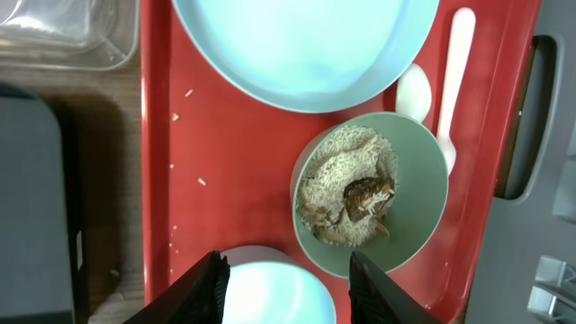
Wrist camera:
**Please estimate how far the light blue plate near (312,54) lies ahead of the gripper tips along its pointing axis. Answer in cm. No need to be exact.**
15 cm.

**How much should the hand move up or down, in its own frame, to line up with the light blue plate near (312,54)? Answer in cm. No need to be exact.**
It's 5 cm up in the gripper's frame.

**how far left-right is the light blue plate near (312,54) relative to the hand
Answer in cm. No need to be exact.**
Looks like 2 cm to the right.

